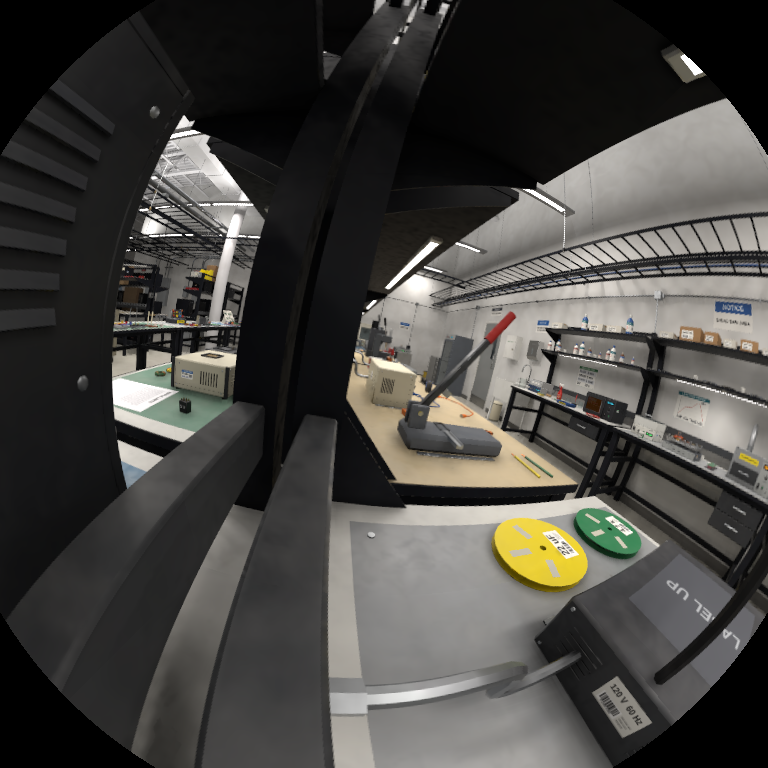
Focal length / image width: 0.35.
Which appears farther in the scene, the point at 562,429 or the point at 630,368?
the point at 562,429

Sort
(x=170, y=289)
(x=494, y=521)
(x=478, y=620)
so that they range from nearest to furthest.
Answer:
(x=478, y=620)
(x=494, y=521)
(x=170, y=289)

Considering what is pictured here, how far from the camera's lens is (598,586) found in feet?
0.522

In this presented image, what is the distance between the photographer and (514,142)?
0.266 metres

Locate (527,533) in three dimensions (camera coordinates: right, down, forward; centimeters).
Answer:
(24.3, 25.3, 36.2)

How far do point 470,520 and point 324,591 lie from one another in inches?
15.68

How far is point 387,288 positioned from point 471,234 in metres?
7.708

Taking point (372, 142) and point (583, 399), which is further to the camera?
point (583, 399)

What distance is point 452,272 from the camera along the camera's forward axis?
866.5cm

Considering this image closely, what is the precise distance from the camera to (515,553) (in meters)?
0.312

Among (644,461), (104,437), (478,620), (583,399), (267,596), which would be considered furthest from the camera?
(583,399)

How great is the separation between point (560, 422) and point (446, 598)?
13.060 ft

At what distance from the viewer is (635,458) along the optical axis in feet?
6.417

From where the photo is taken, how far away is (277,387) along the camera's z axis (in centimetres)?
30.4

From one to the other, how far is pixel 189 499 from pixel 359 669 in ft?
0.678

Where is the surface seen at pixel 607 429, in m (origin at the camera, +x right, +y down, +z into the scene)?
(2.158, 0.439, 1.946)

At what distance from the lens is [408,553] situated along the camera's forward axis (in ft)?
1.041

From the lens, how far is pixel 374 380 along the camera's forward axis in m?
1.095

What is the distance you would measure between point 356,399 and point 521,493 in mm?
726

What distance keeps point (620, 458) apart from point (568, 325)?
234.8 cm

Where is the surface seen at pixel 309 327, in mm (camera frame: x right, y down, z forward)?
(-85, -65, 295)

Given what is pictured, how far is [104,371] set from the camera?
4.29 inches

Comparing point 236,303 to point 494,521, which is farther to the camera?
point 236,303
